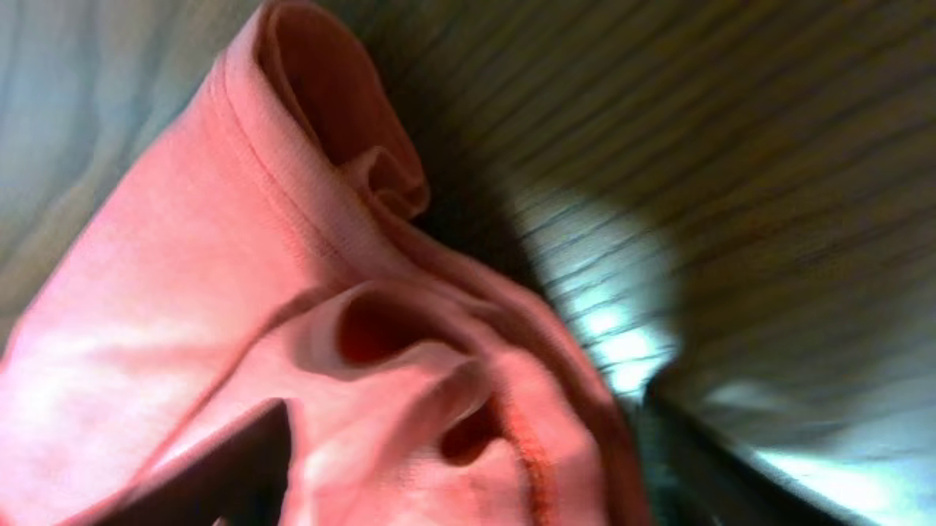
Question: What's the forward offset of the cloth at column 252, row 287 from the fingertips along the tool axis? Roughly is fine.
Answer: About 3 cm.

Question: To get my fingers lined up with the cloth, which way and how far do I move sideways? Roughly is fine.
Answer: 5 cm to the left.

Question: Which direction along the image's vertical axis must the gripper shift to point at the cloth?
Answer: Up.

